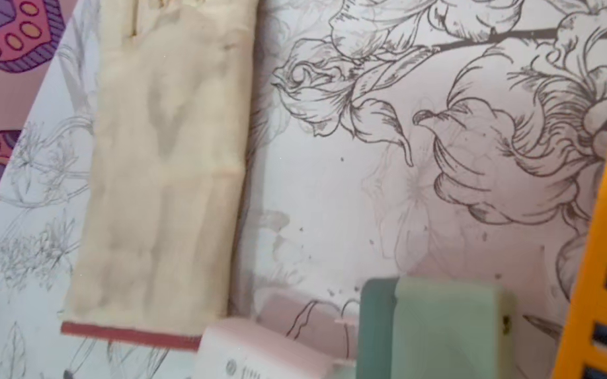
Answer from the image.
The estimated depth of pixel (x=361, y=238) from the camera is 17.9 cm.
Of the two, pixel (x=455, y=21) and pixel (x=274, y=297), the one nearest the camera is pixel (x=455, y=21).
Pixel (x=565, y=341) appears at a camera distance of 9.6 cm.
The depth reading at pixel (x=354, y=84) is 19.7 cm.
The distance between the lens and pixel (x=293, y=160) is 21.1 cm.
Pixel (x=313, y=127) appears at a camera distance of 20.8 cm.
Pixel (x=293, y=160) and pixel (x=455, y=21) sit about 9.2 cm from each other.
